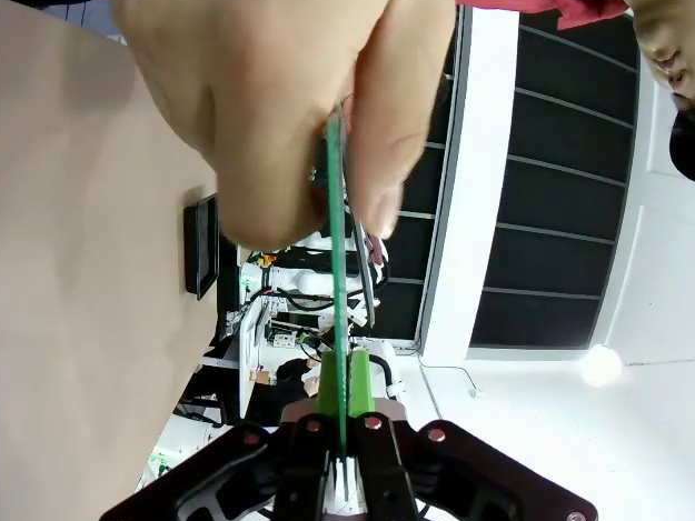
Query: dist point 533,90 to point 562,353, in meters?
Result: about 3.96 m
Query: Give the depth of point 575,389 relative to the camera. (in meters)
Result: about 4.81 m
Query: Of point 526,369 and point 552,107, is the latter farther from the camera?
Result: no
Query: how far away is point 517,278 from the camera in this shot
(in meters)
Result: about 5.28 m
